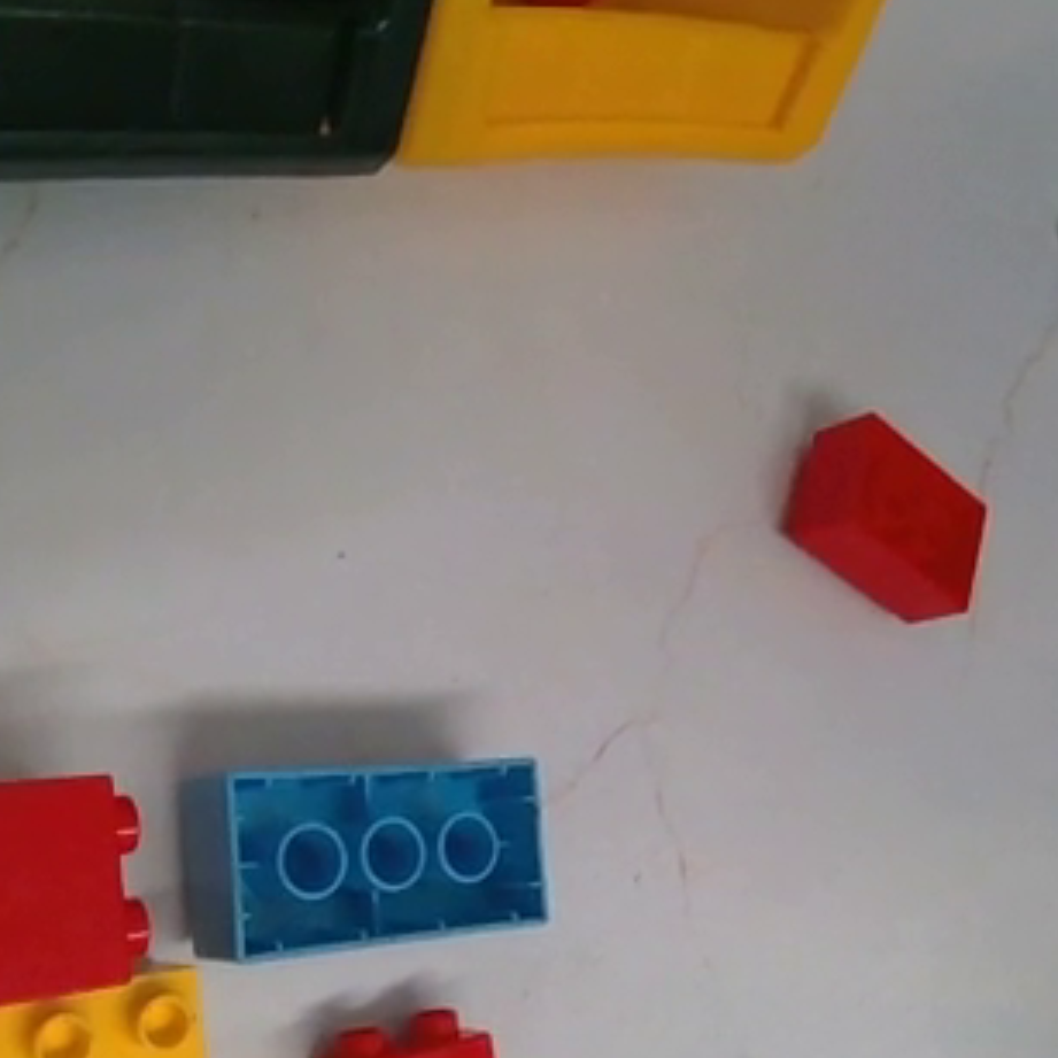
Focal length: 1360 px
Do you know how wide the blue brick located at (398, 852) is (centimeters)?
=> Approximately 3.1 cm.
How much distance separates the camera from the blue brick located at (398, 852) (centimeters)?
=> 24.4 cm or so.
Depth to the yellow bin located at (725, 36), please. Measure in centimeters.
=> Roughly 28.0 cm from the viewpoint.
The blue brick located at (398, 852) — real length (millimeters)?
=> 66 mm or so.
